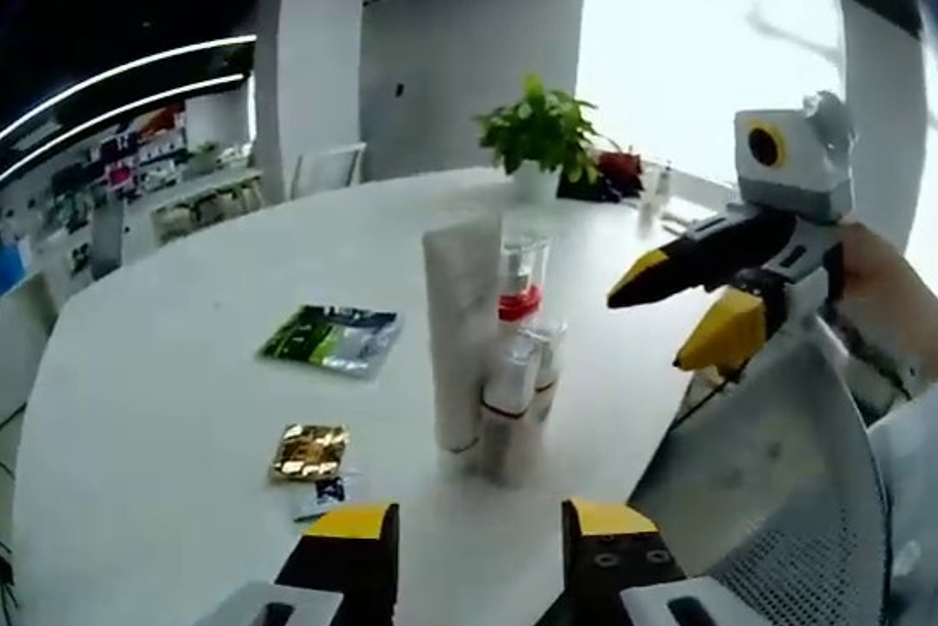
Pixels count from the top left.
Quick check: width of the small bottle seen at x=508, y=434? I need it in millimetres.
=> 28 mm.
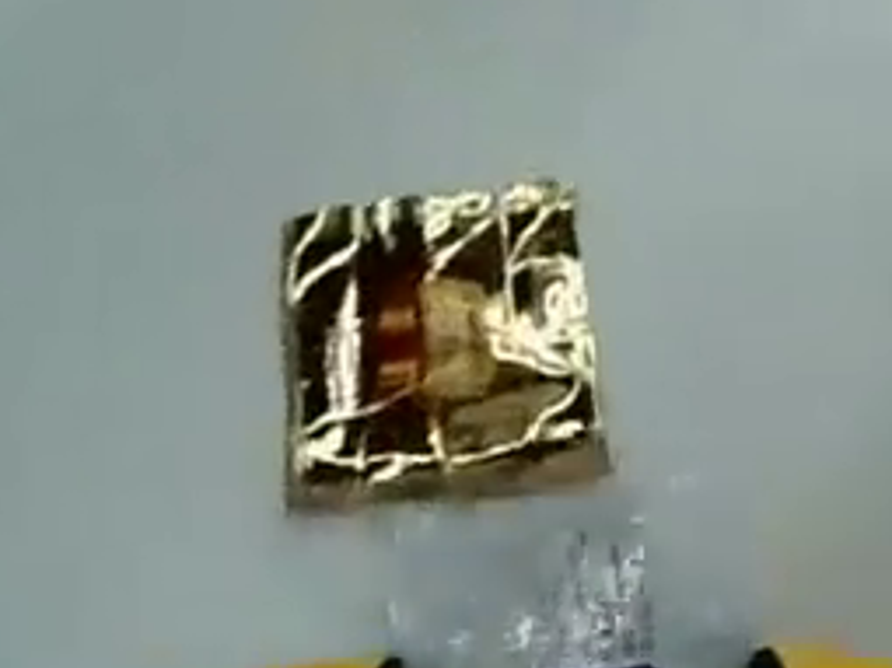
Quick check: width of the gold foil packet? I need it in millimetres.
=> 63 mm.
